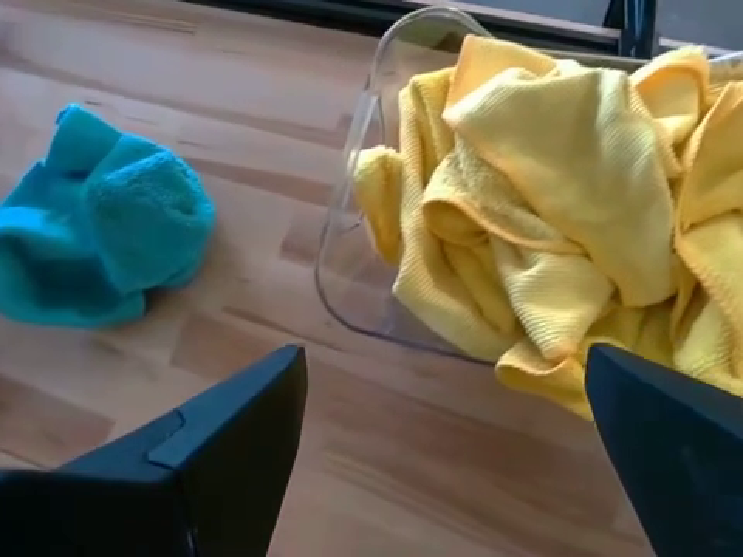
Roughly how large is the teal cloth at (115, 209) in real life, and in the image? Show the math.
Actual span ≈ 13.7 cm
Opposite edges: (34, 322), (161, 147)
Span in pixels = √((161 - 34)² + (322 - 147)²) = 216 px
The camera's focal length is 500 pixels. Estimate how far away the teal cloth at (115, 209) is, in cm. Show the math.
Distance from the camera = focal length · actual span / span in pixels = 500 · 13.7 / 216 = 31.7 cm
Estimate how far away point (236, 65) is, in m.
0.391
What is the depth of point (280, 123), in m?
0.372
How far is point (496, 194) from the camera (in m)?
0.222
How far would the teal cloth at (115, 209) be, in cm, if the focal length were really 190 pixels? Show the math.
Distance from the camera = focal length · actual span / span in pixels = 190 · 13.7 / 216 = 12.1 cm
